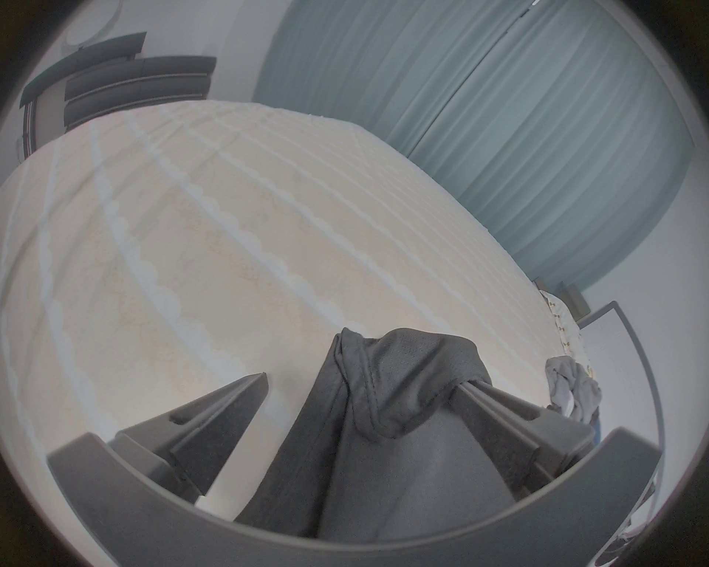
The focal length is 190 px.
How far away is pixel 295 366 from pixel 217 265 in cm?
8.7

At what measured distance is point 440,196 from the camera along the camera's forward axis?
0.660m

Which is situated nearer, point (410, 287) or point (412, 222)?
point (410, 287)

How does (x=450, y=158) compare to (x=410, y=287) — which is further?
(x=450, y=158)

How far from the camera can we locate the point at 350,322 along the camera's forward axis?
14.4 centimetres

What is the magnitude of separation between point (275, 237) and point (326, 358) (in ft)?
0.354

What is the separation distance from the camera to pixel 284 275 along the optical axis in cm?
13.9

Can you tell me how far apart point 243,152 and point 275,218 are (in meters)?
0.148

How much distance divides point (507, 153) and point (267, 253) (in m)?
1.408

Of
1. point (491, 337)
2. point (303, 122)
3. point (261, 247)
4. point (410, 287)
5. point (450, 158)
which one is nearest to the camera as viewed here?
point (261, 247)

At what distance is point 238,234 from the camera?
0.138 m

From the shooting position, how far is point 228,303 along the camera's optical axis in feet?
0.351

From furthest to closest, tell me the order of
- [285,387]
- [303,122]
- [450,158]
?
1. [450,158]
2. [303,122]
3. [285,387]

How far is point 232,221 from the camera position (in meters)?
0.141

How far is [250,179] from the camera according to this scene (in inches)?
7.17

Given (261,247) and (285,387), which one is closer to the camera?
(285,387)

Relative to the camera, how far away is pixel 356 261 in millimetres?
187

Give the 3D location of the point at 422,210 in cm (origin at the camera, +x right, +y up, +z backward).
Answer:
(15.4, 16.5, -40.1)

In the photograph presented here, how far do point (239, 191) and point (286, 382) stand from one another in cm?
18.0

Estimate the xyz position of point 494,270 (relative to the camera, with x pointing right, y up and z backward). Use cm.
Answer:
(40.1, 3.7, -46.8)

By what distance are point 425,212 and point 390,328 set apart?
1.129 ft

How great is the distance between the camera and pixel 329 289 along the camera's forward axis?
0.152 meters

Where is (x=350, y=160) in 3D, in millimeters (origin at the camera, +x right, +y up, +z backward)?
(-7, 271, -377)
